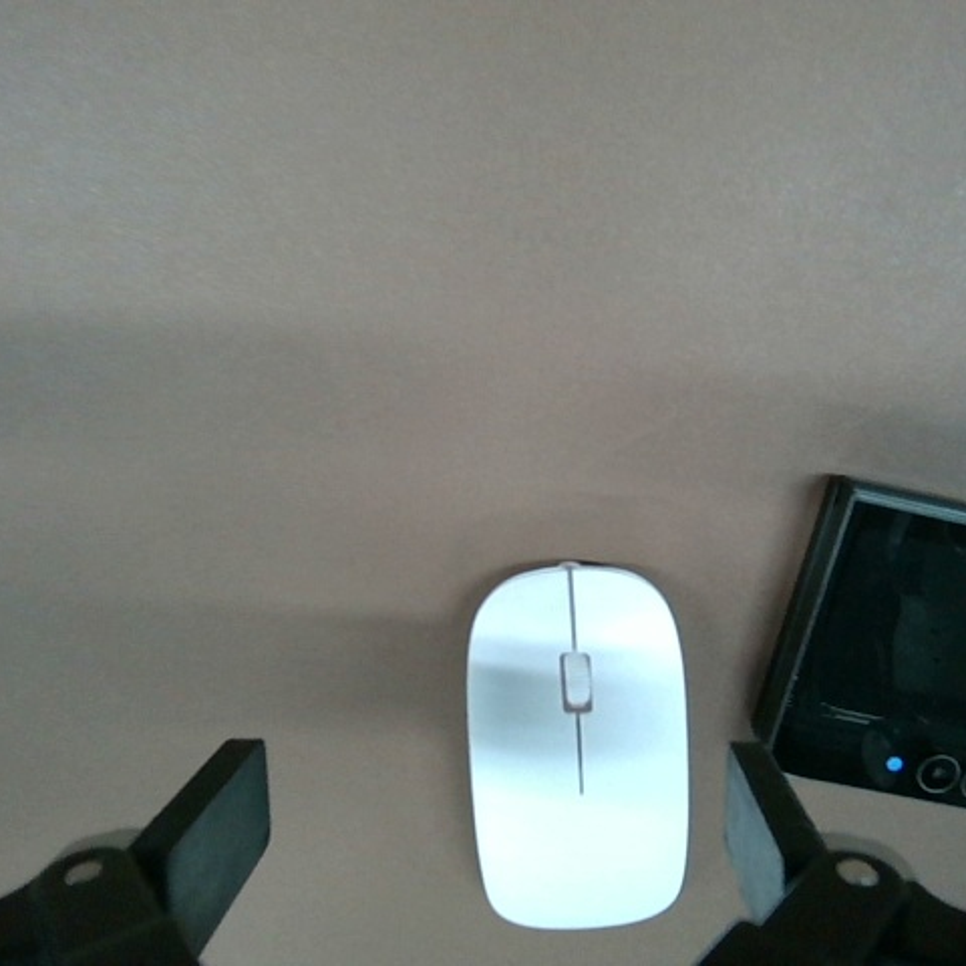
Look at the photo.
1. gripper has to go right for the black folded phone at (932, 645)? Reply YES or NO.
YES
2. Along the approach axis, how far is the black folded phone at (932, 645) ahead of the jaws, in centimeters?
4.0 cm
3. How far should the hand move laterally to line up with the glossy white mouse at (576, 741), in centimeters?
1.8 cm to the right
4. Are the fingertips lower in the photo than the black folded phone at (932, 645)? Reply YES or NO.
YES
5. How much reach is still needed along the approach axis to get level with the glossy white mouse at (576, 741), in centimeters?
3.3 cm
